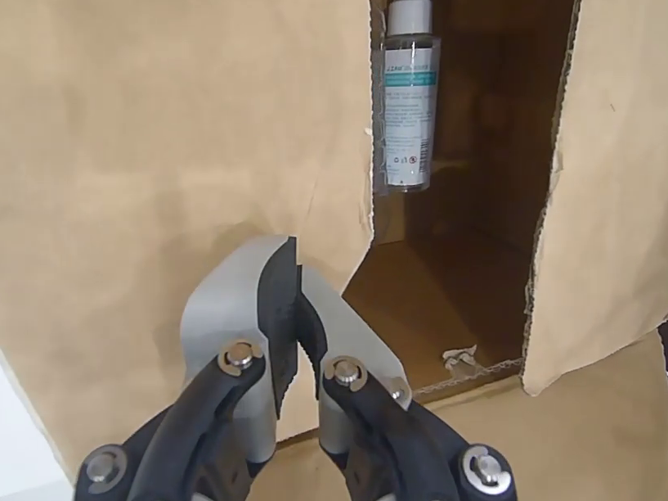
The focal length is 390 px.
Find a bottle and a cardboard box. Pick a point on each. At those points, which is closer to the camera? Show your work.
Bottle: at (412, 49), depth ≈ 23.1 cm
Cardboard box: at (118, 46), depth ≈ 9.4 cm
Depths: 9.4 < 23.1
Answer: cardboard box
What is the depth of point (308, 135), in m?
0.119
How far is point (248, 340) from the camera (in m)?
0.091
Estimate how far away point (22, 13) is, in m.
0.085
